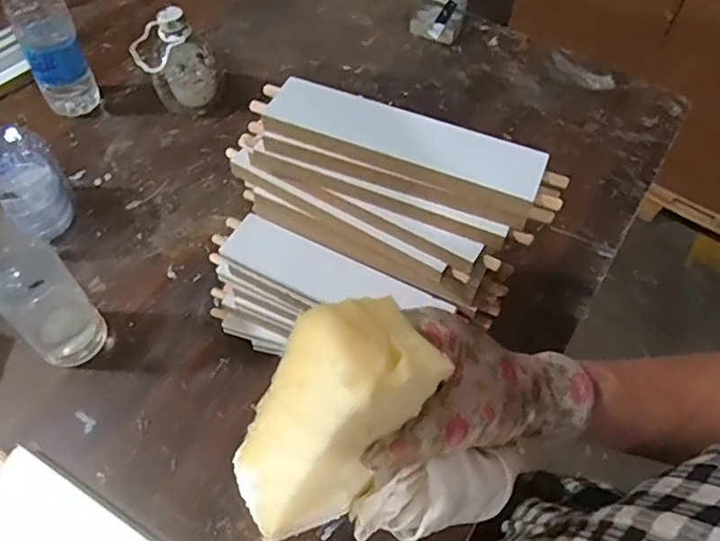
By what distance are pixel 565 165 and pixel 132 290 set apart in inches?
20.59

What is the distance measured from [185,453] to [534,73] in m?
0.663

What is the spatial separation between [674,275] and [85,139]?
1518mm

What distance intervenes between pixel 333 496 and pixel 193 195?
491 mm

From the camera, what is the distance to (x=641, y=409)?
0.311 meters

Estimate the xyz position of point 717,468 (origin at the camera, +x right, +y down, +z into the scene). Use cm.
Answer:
(16.6, 9.2, 26.8)

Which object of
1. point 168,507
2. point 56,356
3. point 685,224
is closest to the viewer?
point 168,507

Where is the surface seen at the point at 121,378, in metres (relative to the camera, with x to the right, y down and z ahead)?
(-0.227, 0.103, 0.537)

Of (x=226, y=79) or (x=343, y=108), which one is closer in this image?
(x=343, y=108)

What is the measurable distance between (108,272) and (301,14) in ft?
1.624

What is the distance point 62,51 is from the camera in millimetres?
672

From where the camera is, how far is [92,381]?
53.7 centimetres

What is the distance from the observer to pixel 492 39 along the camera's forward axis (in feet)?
2.827

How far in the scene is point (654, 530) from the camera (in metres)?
0.250

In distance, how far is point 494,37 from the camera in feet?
2.836

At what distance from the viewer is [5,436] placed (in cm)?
50.4

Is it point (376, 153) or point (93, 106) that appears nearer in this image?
point (376, 153)

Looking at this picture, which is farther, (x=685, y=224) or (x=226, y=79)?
(x=685, y=224)

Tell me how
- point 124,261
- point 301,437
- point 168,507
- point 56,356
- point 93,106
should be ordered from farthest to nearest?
1. point 93,106
2. point 124,261
3. point 56,356
4. point 168,507
5. point 301,437

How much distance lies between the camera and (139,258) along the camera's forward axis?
2.007 feet

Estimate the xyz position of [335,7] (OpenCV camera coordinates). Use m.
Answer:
(-0.038, -0.398, 0.862)

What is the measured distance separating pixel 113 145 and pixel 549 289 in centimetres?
54.6

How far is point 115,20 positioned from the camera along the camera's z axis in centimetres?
86.0
